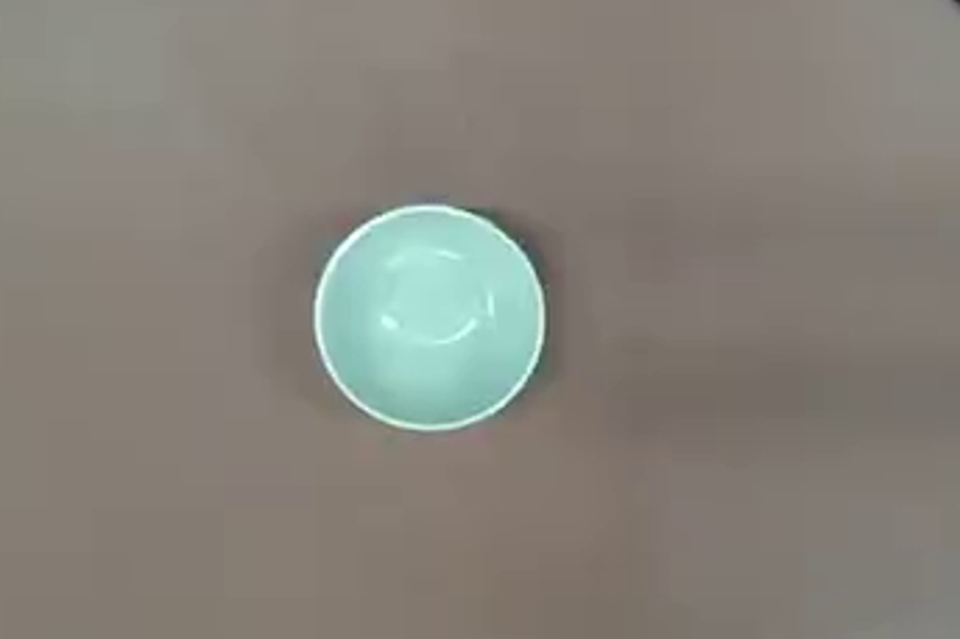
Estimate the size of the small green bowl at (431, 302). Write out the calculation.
Real span ≈ 12.1 cm
Opposite edges: (428, 205), (428, 431)
Span in pixels = 431 - 205 = 226 px
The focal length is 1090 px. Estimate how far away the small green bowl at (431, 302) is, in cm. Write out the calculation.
Depth = focal length × real span / span in pixels = 1090 × 12.1 / 226 = 58.4 cm
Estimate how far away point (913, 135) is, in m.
0.61
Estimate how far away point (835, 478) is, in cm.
64.7
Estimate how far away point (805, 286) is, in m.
0.62
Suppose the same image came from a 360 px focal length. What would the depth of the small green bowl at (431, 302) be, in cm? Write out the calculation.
Depth = focal length × real span / span in pixels = 360 × 12.1 / 226 = 19.3 cm
